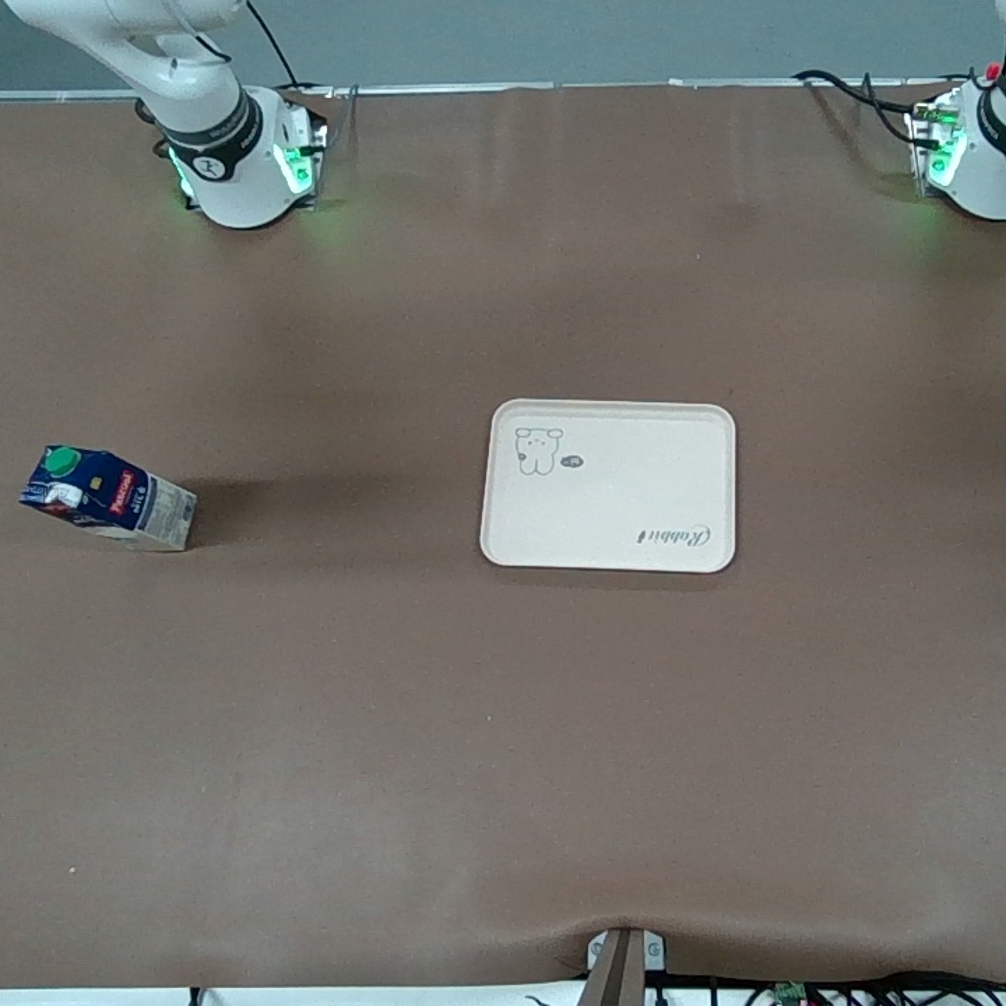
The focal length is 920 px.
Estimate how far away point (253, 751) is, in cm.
103.6
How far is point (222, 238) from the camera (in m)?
1.279
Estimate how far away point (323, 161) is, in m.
1.323
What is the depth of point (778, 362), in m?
1.194
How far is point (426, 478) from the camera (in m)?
1.147
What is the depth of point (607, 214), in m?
1.267
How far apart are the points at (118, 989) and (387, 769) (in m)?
0.341
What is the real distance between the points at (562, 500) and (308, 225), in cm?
55.0
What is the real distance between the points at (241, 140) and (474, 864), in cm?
92.4
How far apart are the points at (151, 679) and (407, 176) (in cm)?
74.5
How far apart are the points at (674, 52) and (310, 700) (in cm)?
202.0
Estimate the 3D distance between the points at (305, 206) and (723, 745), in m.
0.925
